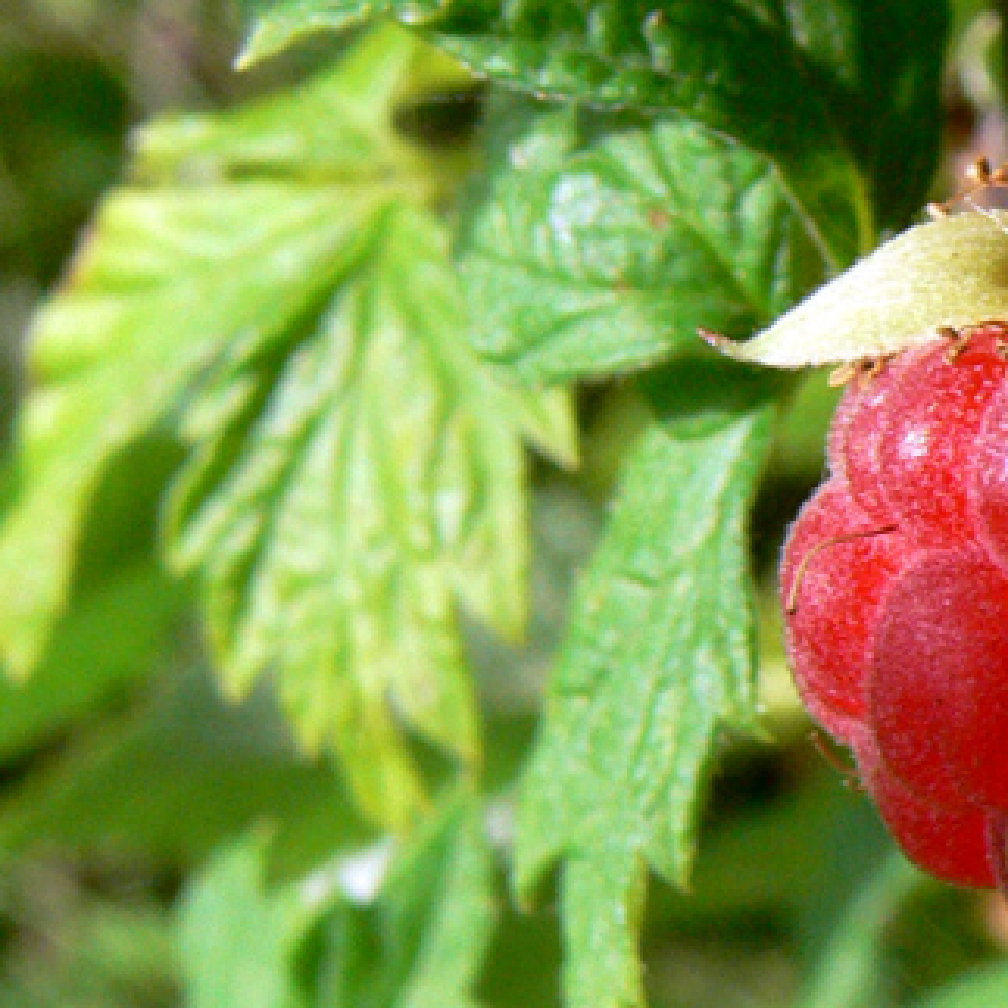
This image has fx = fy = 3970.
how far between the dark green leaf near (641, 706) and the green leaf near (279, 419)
2.5 cm

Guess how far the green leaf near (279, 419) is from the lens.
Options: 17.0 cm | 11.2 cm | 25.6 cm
11.2 cm

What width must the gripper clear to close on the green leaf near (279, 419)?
1.4 cm

